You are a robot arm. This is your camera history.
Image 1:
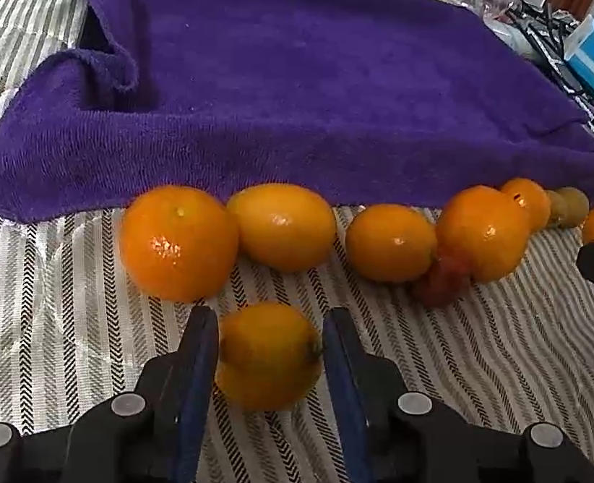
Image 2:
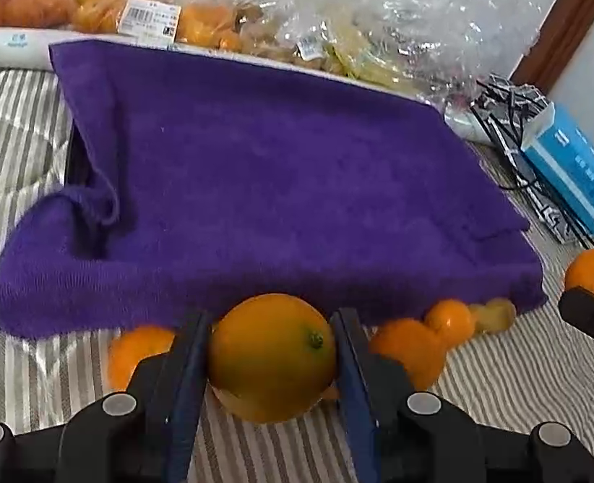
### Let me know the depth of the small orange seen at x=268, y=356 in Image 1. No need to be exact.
The small orange seen at x=268, y=356 in Image 1 has a depth from the camera of 0.11 m.

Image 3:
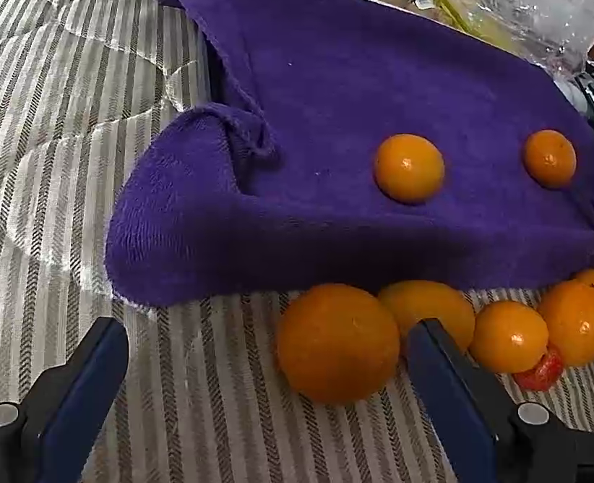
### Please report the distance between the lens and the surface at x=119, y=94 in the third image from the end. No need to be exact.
Along the camera's viewing axis, the surface at x=119, y=94 in the third image from the end is 0.19 m out.

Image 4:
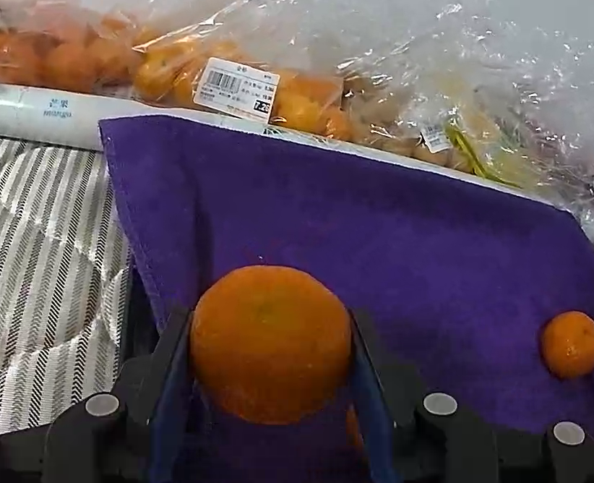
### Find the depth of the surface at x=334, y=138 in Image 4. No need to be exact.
The surface at x=334, y=138 in Image 4 sits 0.31 m from the camera.

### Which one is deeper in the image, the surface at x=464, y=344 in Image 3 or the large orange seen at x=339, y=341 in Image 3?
Depth comparison of the large orange seen at x=339, y=341 in Image 3 and the surface at x=464, y=344 in Image 3: the farther is the surface at x=464, y=344 in Image 3.

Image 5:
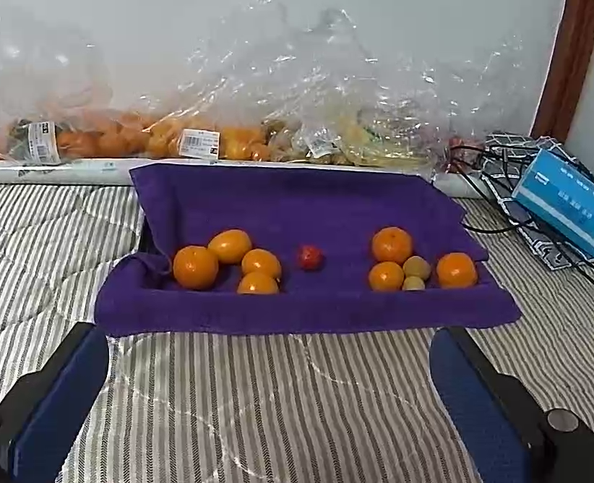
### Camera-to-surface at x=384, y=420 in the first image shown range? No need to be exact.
Relative to the camera, the surface at x=384, y=420 in the first image shown sits at a depth of 0.08 m.

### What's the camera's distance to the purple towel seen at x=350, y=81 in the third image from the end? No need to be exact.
The estimated depth of the purple towel seen at x=350, y=81 in the third image from the end from the camera is 0.27 m.

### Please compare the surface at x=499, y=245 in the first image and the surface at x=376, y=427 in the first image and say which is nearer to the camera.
Depth-wise, of the surface at x=499, y=245 in the first image and the surface at x=376, y=427 in the first image, the nearer is the surface at x=376, y=427 in the first image.

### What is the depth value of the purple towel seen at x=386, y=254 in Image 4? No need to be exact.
The purple towel seen at x=386, y=254 in Image 4 has a depth from the camera of 0.26 m.

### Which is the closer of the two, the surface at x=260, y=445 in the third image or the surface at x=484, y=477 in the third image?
The nearer to the camera, of the surface at x=260, y=445 in the third image and the surface at x=484, y=477 in the third image, is the surface at x=484, y=477 in the third image.

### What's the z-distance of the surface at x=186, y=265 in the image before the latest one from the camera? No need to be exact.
Relative to the camera, the surface at x=186, y=265 in the image before the latest one sits at a depth of 0.18 m.

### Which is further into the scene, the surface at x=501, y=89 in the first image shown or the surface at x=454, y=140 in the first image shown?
Out of the surface at x=501, y=89 in the first image shown and the surface at x=454, y=140 in the first image shown, the one further from the camera is the surface at x=501, y=89 in the first image shown.

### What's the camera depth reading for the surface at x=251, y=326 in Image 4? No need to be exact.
From where the picture was taken, the surface at x=251, y=326 in Image 4 is about 0.10 m away.

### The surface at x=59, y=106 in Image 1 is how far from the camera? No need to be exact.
The surface at x=59, y=106 in Image 1 has a depth from the camera of 0.14 m.

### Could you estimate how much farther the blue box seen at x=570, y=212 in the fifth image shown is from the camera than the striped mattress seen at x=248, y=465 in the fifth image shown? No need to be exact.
Along the optical axis, the blue box seen at x=570, y=212 in the fifth image shown is offset behind the striped mattress seen at x=248, y=465 in the fifth image shown by 0.22 m.

